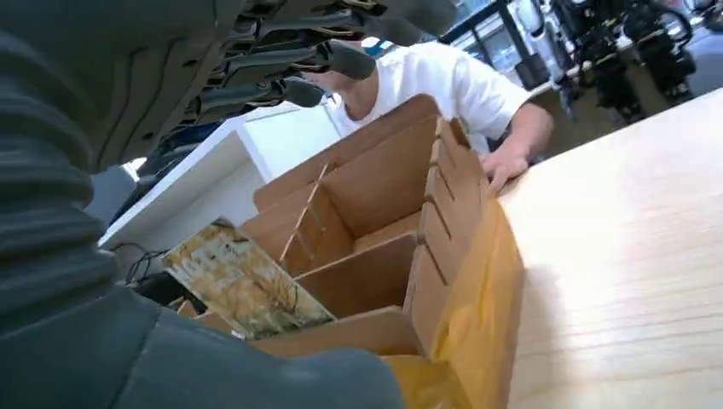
Looking through the camera, the spot at x=141, y=253 is about 915 mm away.
The camera is separated from the spot at x=141, y=266 by 925 mm.
Depth-wise, of the spot at x=410, y=390 and the spot at x=508, y=169, the nearer is the spot at x=410, y=390.
The distance from the camera to the spot at x=517, y=177 is 489 mm.
The distance separating the spot at x=508, y=169 and the spot at x=141, y=253 is roughly 887 mm.
As the crow flies, the spot at x=410, y=390 to the spot at x=517, y=177 is 417 mm.
